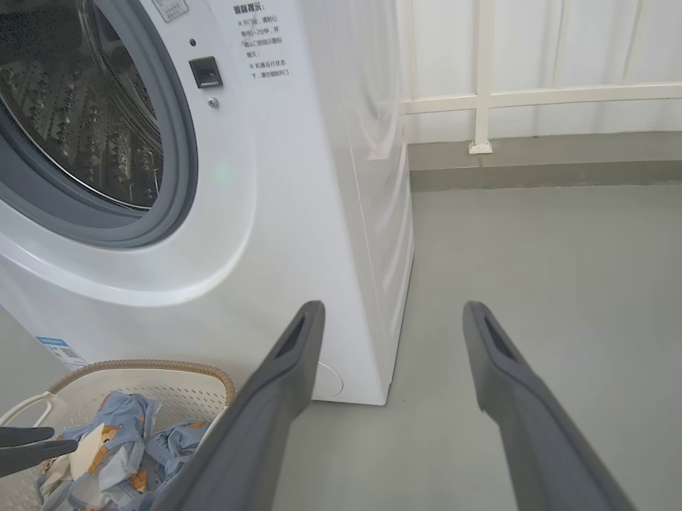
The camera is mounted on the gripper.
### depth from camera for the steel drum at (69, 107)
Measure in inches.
Approximately 21.8 inches.

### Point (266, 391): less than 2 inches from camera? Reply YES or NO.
NO

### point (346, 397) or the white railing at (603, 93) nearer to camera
point (346, 397)

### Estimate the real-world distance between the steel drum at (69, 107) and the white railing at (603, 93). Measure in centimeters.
It comes to 113.0 centimeters.

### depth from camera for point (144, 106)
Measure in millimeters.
Looks like 649 millimeters.

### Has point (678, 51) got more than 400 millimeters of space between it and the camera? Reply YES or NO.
YES

